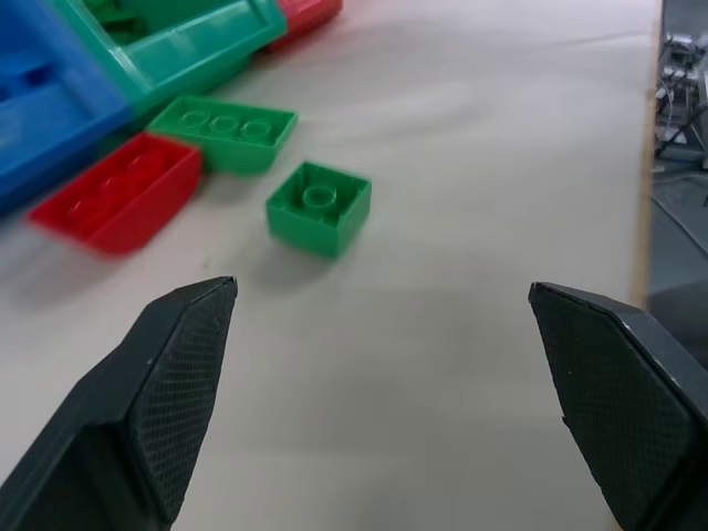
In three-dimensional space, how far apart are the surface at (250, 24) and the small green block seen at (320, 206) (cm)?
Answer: 14.5 cm
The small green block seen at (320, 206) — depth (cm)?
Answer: 16.1 cm
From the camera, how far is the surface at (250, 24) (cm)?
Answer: 24.1 cm
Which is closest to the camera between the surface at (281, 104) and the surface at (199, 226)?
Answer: The surface at (199, 226)
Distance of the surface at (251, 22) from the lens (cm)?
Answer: 24.1 cm
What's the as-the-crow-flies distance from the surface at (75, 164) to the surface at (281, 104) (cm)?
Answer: 10.9 cm
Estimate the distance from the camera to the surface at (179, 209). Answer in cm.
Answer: 18.4 cm
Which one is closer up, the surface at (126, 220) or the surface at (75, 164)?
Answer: The surface at (126, 220)
